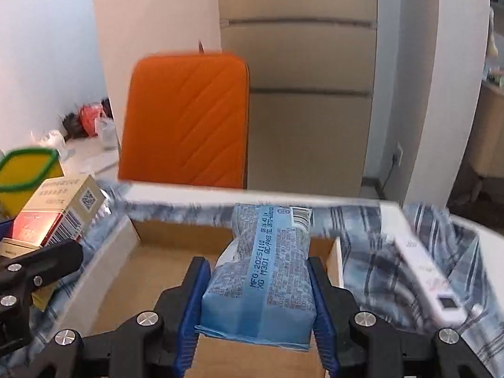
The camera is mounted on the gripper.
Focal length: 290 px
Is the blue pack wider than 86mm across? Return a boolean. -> False
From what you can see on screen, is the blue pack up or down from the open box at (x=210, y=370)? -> Up.
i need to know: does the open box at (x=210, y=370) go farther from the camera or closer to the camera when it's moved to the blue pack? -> Closer.
